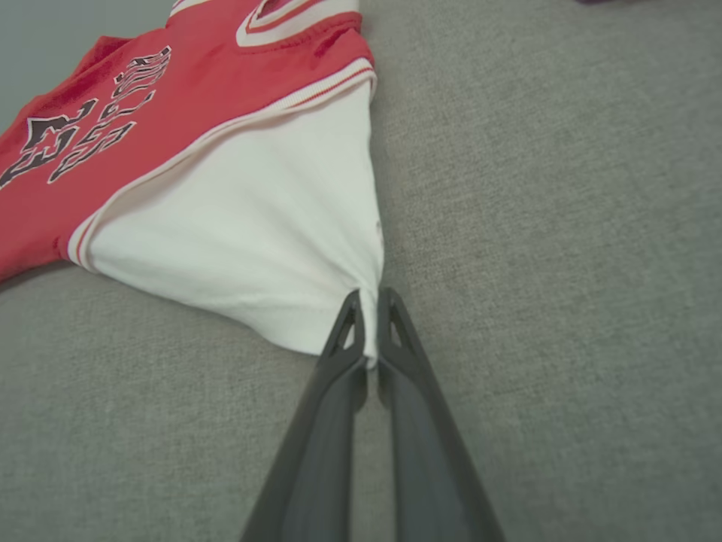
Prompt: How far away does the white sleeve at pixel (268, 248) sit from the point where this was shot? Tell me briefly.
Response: The depth of the white sleeve at pixel (268, 248) is 13.6 centimetres.

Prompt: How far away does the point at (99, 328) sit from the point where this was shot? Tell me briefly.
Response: The depth of the point at (99, 328) is 15.7 centimetres.

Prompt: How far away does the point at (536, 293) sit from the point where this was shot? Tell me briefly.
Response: The depth of the point at (536, 293) is 10.9 centimetres.

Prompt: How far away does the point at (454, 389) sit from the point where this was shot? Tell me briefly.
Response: The depth of the point at (454, 389) is 10.6 centimetres.

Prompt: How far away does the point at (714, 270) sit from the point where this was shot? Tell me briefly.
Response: The depth of the point at (714, 270) is 9.7 centimetres.

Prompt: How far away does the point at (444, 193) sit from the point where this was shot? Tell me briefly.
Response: The depth of the point at (444, 193) is 13.3 centimetres.

